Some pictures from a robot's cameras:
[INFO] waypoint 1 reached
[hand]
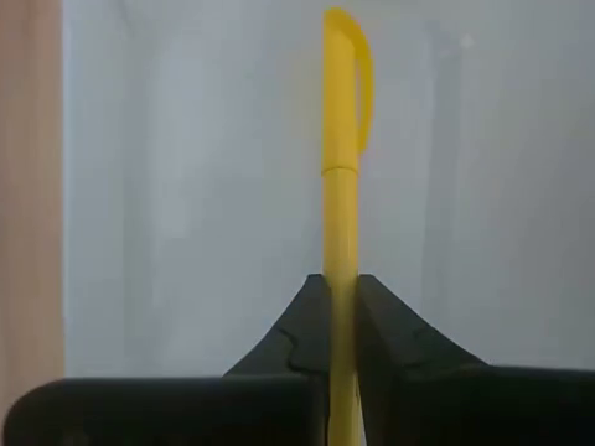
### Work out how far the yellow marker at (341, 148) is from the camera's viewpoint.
The camera is 11.0 centimeters from the yellow marker at (341, 148).

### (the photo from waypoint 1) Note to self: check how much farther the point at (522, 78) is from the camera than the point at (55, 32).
4.6 centimeters more distance.

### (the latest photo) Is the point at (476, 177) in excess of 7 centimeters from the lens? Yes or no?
yes

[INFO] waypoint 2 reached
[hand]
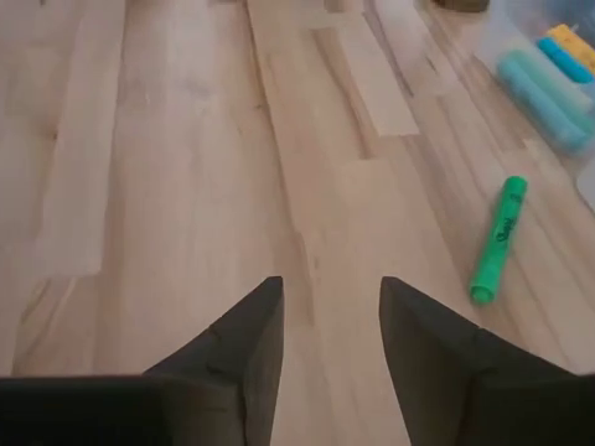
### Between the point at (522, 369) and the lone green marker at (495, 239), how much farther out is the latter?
by 23.4 centimeters

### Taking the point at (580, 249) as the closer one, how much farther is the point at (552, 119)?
Looks like 5.5 centimeters.

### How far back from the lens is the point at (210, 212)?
30.6 centimeters, roughly.

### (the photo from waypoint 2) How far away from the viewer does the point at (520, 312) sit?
Its depth is about 27.9 centimeters.

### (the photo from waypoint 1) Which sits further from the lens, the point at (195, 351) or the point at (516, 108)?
The farther one is the point at (516, 108).

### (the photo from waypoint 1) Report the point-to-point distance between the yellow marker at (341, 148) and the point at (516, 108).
Just about 11.9 centimeters.

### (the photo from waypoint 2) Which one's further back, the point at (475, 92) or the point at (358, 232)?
My answer is the point at (475, 92).

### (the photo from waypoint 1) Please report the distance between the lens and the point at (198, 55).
Looks like 14.7 centimeters.

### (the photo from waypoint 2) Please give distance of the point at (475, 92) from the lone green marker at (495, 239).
Looks like 18.9 centimeters.

